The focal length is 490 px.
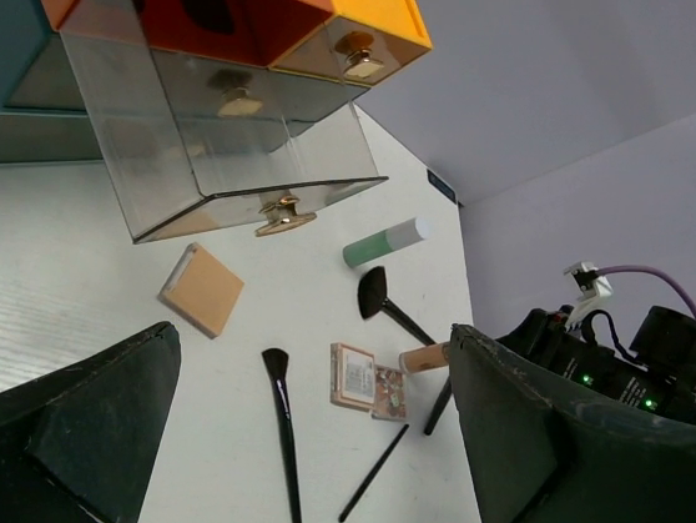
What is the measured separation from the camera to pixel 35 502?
7.6 centimetres

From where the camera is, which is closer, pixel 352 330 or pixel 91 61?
pixel 91 61

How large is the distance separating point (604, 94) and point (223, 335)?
2.373 feet

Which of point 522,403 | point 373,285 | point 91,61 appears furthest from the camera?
point 373,285

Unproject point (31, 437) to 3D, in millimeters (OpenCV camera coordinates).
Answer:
(-51, 28, 75)

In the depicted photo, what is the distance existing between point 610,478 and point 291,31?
1.154 feet

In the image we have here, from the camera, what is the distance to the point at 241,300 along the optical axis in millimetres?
500

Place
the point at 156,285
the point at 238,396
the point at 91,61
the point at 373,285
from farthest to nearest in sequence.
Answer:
1. the point at 373,285
2. the point at 238,396
3. the point at 156,285
4. the point at 91,61

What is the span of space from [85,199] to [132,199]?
0.21 meters

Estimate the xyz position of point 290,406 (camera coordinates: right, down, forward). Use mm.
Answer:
(-60, 149, 496)

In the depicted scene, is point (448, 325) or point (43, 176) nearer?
point (43, 176)

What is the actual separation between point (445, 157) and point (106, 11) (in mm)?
796

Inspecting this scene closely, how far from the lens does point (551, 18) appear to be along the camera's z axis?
693 millimetres

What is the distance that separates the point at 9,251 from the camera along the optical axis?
345 mm

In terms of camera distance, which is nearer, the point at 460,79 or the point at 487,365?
the point at 487,365

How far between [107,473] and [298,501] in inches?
16.18

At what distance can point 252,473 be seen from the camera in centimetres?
44.4

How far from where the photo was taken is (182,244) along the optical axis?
1.527 ft

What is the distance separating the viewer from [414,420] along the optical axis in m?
0.67

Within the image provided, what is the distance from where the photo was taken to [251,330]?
497 millimetres

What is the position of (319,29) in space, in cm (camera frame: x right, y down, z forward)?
(-2.0, -16.2, 34.7)

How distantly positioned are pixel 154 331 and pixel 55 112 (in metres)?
0.26

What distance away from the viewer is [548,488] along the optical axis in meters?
0.08
